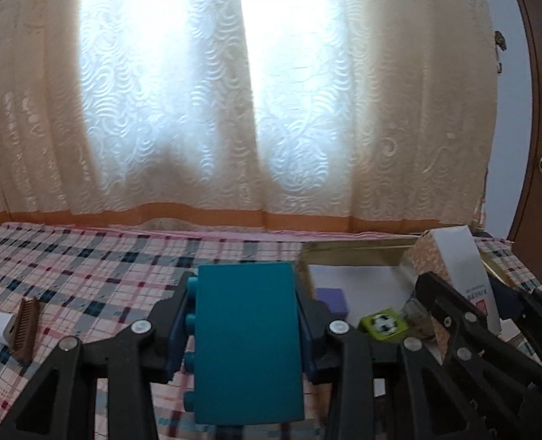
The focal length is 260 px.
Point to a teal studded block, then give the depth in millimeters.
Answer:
(248, 347), 80 millimeters

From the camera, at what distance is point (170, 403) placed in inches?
5.91

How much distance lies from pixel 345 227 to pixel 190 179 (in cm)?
26.4

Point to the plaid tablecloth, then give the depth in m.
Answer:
(81,263), 0.289 m

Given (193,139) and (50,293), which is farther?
(193,139)

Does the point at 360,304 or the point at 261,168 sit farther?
the point at 261,168

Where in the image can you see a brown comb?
(26, 322)

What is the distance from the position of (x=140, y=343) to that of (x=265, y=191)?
0.34 m

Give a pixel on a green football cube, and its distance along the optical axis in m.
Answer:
[383, 324], 0.198 m

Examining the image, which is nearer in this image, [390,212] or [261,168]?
[261,168]

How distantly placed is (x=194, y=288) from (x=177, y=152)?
322 millimetres

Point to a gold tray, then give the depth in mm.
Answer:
(351,251), 306 mm

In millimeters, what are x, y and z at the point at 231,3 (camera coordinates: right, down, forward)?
(-40, -274, 231)

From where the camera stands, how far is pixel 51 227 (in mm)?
357

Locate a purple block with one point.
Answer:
(332,299)

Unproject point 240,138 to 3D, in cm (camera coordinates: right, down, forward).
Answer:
(-3.9, -11.0, 32.8)

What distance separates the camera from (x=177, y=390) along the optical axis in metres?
0.16

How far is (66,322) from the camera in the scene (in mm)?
193

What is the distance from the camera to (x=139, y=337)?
0.07 meters

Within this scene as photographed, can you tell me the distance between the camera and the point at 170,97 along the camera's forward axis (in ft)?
1.07

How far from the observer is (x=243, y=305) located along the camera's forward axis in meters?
0.09

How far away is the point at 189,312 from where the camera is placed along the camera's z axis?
0.09m

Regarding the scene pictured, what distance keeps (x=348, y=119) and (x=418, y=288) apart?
0.26m
